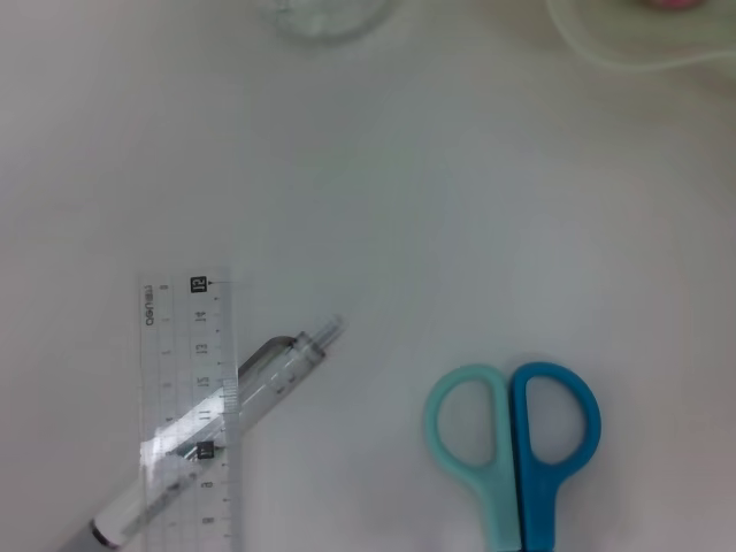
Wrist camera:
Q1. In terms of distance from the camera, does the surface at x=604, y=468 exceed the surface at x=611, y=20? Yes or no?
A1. no

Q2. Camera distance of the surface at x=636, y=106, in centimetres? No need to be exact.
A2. ~24 cm

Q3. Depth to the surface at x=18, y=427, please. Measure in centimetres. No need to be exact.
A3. ~22 cm

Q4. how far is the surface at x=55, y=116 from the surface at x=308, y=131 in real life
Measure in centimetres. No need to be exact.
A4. ~9 cm

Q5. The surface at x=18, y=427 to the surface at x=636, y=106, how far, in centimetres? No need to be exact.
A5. ~23 cm

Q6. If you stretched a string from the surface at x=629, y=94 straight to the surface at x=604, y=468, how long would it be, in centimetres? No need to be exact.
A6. ~13 cm

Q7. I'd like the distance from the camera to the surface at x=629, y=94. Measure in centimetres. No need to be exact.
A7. ~24 cm

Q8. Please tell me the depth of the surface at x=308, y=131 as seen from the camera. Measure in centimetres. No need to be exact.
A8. ~25 cm

